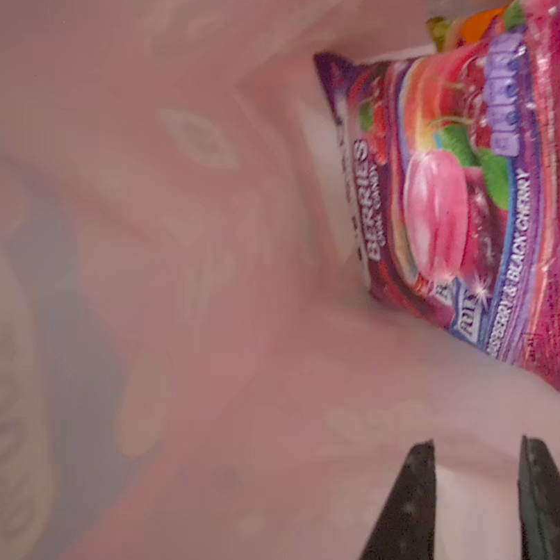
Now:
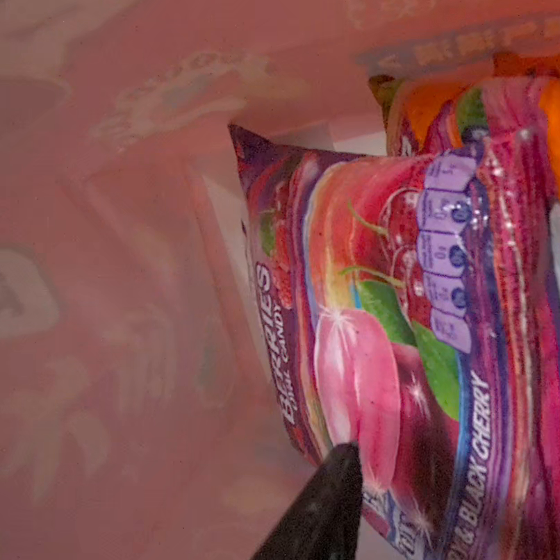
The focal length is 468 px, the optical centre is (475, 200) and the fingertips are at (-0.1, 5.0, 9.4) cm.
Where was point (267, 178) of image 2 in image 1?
[362, 81]
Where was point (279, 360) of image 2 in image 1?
[371, 211]
